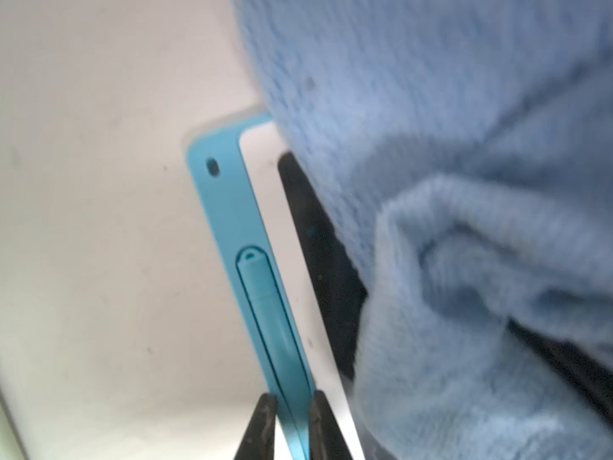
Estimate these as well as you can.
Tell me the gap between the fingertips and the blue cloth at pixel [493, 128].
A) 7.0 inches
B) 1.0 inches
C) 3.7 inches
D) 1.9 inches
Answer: C) 3.7 inches
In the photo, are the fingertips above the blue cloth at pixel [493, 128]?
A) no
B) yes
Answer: A) no
